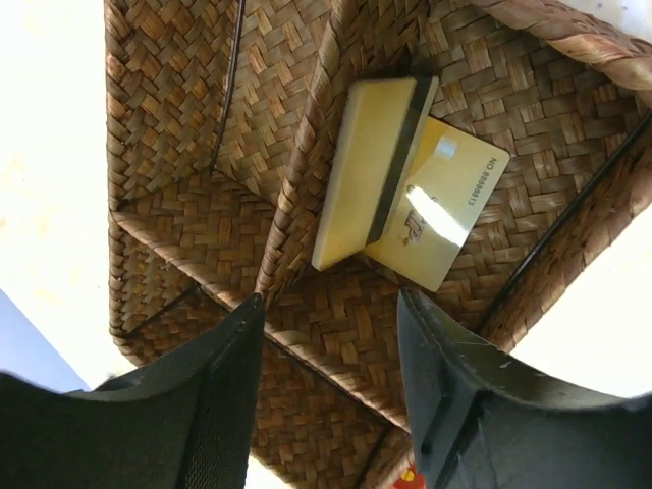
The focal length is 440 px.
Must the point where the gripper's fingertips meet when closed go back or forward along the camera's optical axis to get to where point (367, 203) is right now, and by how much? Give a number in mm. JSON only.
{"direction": "forward", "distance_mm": 49}

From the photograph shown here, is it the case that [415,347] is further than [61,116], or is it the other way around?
[61,116]

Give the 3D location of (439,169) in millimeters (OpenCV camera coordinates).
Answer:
(54, -35, 206)

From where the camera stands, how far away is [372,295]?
0.236 m

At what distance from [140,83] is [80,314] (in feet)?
1.260

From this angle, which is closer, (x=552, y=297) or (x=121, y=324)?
(x=552, y=297)

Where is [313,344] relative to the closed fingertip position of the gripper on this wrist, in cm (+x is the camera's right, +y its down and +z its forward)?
(-1.0, 2.6, 4.9)

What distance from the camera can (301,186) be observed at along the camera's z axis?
16.8 cm

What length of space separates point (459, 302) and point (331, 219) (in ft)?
0.307

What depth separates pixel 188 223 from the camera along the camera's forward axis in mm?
237

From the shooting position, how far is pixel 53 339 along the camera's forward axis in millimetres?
571

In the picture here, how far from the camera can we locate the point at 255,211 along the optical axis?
0.855 ft

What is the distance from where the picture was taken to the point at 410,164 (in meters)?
0.209

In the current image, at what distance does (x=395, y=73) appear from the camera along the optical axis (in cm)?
18.4

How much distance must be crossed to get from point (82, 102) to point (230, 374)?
29.9cm

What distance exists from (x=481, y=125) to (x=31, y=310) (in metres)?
0.600

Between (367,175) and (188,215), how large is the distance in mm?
109

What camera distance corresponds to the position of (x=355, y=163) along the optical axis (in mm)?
174

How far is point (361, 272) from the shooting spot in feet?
0.812

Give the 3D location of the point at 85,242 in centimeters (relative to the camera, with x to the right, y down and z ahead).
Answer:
(-22.6, -0.1, 41.7)

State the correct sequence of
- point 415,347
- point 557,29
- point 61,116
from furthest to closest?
point 61,116, point 415,347, point 557,29

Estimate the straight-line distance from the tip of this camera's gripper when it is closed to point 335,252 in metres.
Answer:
0.055

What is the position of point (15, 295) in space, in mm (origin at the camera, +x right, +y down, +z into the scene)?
(-400, 66, 574)

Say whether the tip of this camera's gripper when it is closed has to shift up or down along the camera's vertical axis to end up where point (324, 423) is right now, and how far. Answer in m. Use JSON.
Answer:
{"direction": "down", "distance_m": 0.100}

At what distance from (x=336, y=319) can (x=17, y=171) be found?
38.0cm

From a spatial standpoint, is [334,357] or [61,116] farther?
[61,116]

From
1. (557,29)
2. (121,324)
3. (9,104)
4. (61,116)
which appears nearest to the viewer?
(557,29)
